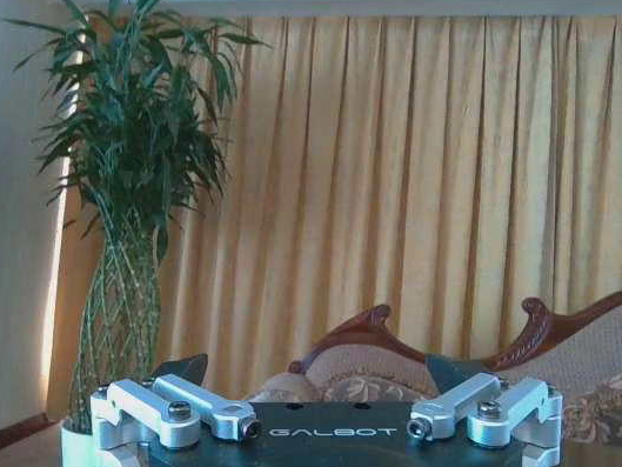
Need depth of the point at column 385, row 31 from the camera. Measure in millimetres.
2426 mm.
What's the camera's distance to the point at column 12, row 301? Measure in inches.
86.9 in.
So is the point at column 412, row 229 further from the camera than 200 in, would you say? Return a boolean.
False
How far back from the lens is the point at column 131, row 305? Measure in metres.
1.827 m.
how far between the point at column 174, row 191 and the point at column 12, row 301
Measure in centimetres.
112.2 cm.
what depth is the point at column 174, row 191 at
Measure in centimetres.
183.3 cm.
